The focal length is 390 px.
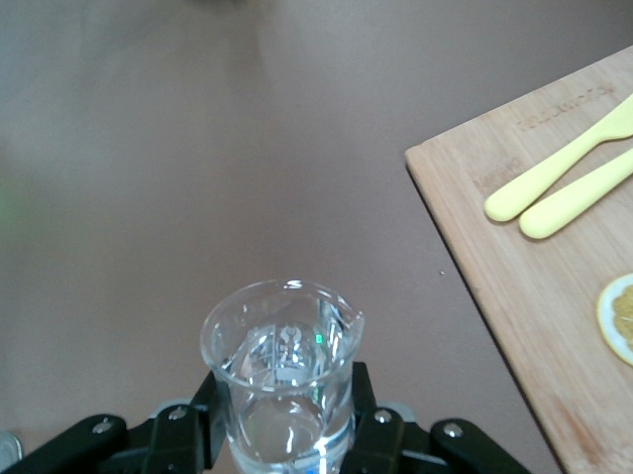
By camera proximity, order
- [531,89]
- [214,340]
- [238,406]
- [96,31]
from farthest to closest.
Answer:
[96,31] > [531,89] > [214,340] > [238,406]

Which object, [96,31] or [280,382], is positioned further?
[96,31]

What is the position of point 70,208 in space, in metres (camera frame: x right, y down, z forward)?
(-0.285, -0.033, 0.450)

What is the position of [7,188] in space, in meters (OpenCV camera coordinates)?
(-0.402, -0.064, 0.506)

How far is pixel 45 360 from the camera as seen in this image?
377mm

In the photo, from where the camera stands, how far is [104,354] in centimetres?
35.8

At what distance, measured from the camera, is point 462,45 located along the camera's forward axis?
1.168 feet

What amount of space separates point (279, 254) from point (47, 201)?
325 millimetres

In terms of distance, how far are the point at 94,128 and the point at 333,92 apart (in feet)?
1.036

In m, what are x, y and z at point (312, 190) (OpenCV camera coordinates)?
(-0.004, -0.042, 0.351)

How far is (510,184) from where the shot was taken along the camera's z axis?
0.890 ft

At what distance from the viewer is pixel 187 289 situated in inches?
13.94

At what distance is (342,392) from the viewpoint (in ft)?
0.474

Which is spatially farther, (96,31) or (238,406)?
(96,31)

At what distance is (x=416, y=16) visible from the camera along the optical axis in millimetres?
387

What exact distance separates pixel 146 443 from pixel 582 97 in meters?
0.340

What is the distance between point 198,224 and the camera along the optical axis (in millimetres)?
379

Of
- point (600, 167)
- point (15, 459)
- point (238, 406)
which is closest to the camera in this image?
point (238, 406)

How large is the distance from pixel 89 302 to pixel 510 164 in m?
0.400

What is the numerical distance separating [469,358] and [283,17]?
1.356 ft

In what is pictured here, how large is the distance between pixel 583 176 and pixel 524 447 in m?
0.176

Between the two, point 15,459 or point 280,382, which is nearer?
point 280,382

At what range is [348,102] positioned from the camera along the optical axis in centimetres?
37.5
